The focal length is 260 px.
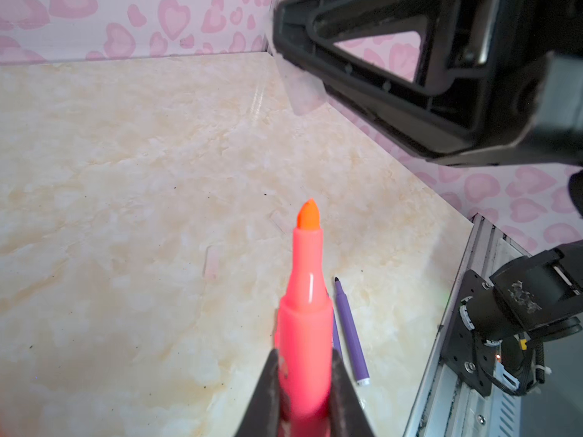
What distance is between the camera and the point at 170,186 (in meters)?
0.37

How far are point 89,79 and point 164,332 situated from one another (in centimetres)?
42.3

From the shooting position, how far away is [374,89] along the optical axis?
88mm

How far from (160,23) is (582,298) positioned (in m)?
0.79

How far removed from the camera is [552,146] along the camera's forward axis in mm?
63

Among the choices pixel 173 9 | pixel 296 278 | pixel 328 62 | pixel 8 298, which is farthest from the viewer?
pixel 173 9

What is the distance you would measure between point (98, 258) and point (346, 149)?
483 mm

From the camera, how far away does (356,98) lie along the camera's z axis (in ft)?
0.32

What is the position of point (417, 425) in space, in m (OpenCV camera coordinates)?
(0.143, 0.219, 0.288)

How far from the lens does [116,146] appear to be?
1.242ft

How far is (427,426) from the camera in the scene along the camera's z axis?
11.43 inches

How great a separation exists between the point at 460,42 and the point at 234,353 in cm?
28.9

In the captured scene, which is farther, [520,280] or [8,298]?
[520,280]

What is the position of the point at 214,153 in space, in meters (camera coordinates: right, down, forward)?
(-0.127, -0.101, 0.435)

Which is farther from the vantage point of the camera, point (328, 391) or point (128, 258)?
point (128, 258)

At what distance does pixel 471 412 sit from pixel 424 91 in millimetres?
394

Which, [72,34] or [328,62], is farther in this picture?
[72,34]

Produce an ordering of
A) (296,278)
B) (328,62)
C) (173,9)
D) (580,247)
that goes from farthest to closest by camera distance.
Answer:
(173,9)
(580,247)
(328,62)
(296,278)

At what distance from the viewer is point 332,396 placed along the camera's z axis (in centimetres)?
6.7

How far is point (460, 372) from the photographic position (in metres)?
0.33

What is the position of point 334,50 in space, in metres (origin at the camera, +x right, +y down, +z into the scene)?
(0.016, -0.056, 0.091)

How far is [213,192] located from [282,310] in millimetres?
341

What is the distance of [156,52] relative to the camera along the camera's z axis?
1.895 ft
